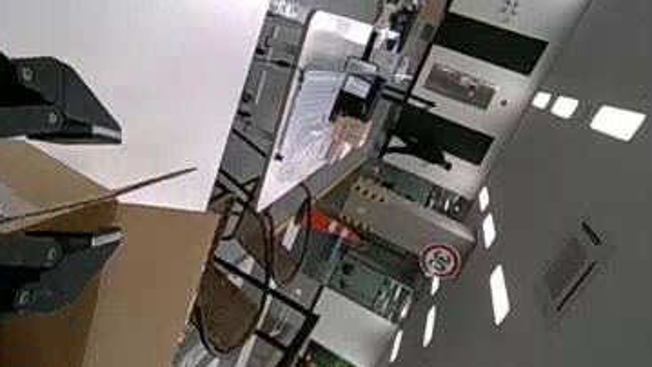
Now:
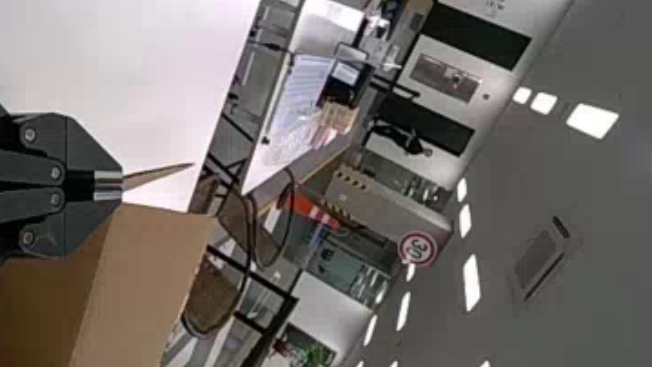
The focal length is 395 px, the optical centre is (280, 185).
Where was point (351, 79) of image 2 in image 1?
[363, 91]
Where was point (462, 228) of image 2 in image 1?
[486, 238]
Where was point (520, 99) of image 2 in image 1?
[539, 104]
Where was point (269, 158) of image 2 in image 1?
[283, 175]
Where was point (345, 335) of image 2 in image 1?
[371, 351]
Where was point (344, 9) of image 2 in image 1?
[352, 24]
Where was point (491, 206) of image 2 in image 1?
[516, 214]
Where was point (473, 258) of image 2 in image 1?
[499, 269]
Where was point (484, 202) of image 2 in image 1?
[508, 210]
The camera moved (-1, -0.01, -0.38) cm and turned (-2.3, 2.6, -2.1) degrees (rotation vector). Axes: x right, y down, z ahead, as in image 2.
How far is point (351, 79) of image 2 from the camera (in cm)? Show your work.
Same point in image 1: (363, 91)
Lens distortion: small
With the camera's turn undone = (363, 91) rotated by (2.3, -2.6, 2.1) degrees = (349, 78)
Disparity in x = 349 - 351 = -2 px, too small to triangulate
Estimated depth ~ 140.5 cm
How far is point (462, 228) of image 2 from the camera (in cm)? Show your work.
Same point in image 1: (486, 238)
Lens distortion: small
With the camera's turn undone = (486, 238) rotated by (2.3, -2.6, 2.1) degrees = (461, 228)
Disparity in x = 461 - 462 = -1 px, too small to triangulate
Estimated depth ~ 724.7 cm
